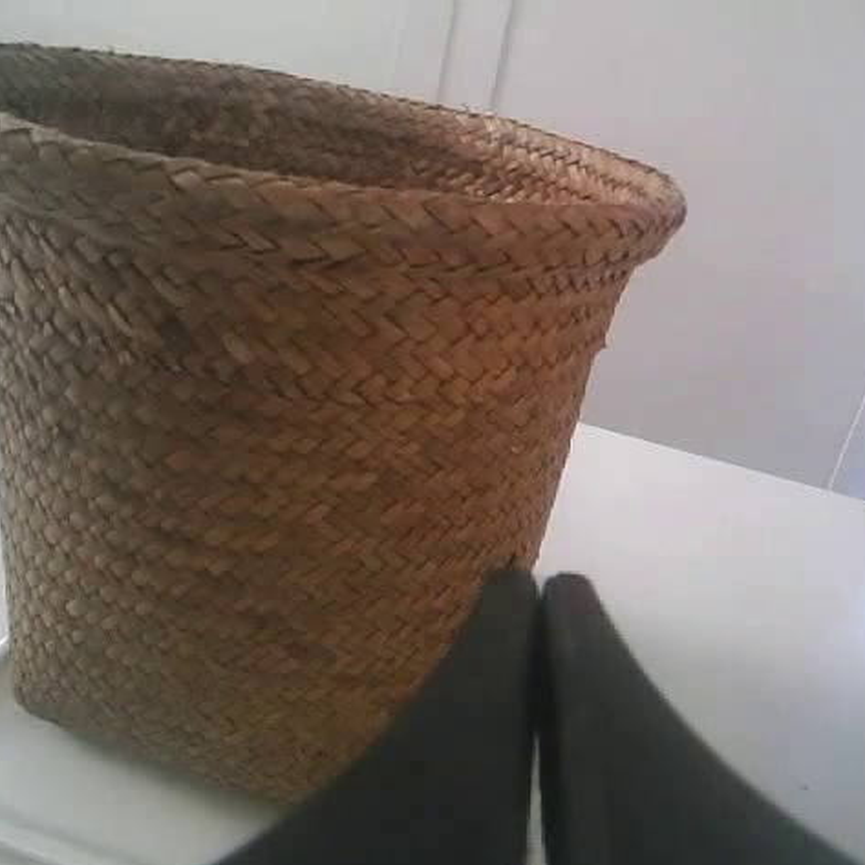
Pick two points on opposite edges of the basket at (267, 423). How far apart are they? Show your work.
True size ≈ 30.8 cm
Edge pixels: (193, 772), (329, 85)
Size in the image = √((329 - 193)² + (772 - 85)²) = 700 px
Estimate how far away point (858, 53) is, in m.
0.91
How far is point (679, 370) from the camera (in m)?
1.03
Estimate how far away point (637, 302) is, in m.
1.01
